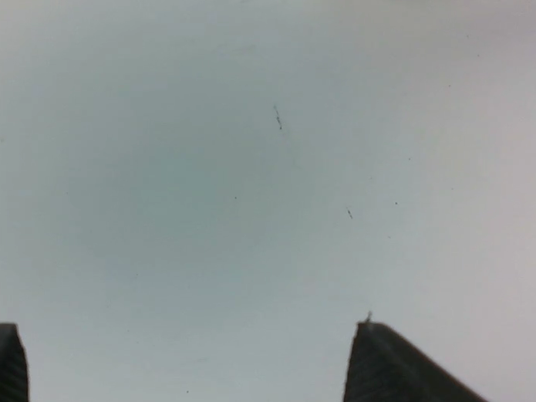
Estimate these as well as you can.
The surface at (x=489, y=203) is 0.0cm above the table.
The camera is 32.9cm above the table.
